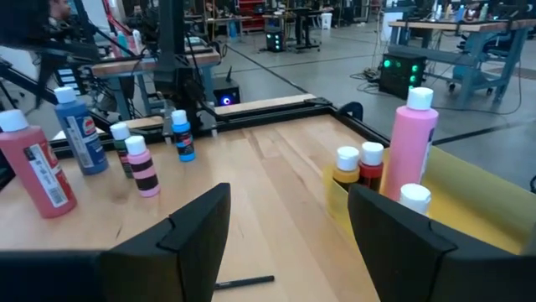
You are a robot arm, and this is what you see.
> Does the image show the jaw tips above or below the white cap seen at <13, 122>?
Below
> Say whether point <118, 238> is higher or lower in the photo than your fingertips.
Lower
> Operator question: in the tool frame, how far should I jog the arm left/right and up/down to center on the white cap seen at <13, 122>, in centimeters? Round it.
Left by 35 cm, then down by 4 cm
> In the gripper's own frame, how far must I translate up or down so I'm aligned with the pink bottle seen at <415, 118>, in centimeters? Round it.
Down by 3 cm
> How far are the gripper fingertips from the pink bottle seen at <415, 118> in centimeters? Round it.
29 cm
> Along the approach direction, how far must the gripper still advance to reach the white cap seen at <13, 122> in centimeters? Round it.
25 cm
